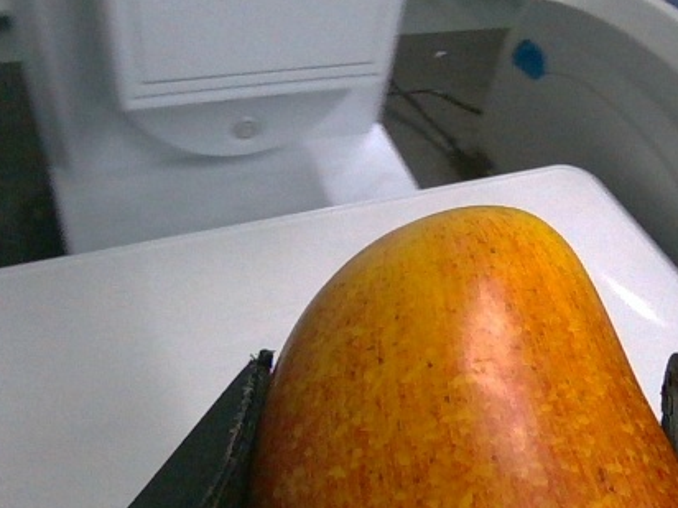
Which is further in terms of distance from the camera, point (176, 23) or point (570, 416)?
point (176, 23)

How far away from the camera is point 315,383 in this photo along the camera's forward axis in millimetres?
78

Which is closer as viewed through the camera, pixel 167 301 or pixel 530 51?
pixel 167 301

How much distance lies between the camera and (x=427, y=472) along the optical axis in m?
0.066

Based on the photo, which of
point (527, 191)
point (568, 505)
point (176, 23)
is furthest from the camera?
point (527, 191)

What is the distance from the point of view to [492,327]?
74 millimetres

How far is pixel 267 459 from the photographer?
0.079 metres

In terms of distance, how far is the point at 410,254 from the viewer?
84 mm

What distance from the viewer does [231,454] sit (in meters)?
0.078

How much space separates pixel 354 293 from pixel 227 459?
0.024 metres

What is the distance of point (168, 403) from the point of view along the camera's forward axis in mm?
236

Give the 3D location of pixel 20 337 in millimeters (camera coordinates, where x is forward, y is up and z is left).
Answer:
(246, -29, 111)

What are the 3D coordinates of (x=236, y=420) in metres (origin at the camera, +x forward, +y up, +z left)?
(0.084, -0.020, 0.012)

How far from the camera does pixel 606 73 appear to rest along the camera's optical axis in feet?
1.087

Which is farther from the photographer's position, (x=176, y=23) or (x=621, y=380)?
(x=176, y=23)

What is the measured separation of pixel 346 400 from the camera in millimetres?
74

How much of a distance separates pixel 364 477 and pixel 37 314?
0.215m

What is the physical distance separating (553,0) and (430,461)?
1.173 ft

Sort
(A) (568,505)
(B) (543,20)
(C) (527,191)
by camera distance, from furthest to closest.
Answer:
1. (B) (543,20)
2. (C) (527,191)
3. (A) (568,505)

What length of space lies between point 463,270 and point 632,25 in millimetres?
296

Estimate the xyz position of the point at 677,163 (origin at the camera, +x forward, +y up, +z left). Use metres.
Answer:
(0.300, 0.044, -0.162)
